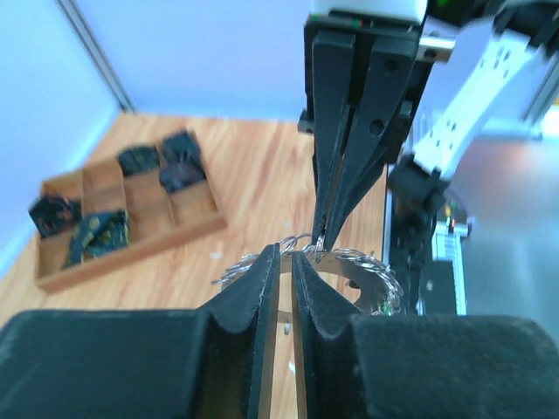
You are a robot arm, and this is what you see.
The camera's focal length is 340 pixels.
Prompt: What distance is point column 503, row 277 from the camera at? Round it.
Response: It's about 55 cm away.

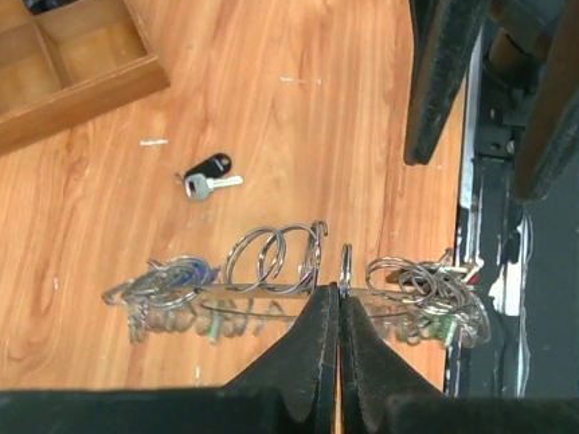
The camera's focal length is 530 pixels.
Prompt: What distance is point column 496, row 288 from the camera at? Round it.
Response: It's about 46 cm away.

